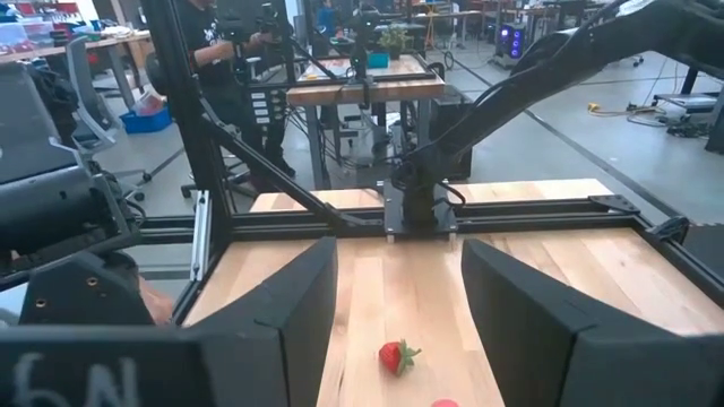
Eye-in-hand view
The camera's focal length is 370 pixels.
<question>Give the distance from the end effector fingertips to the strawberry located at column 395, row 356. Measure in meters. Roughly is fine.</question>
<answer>Approx. 0.34 m</answer>
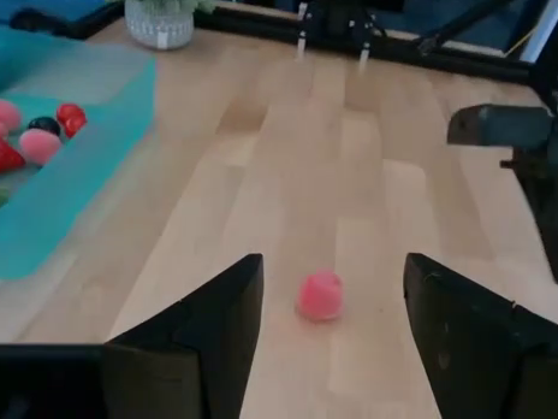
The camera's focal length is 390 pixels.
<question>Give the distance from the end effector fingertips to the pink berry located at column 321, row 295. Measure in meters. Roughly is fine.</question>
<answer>Approx. 0.16 m</answer>
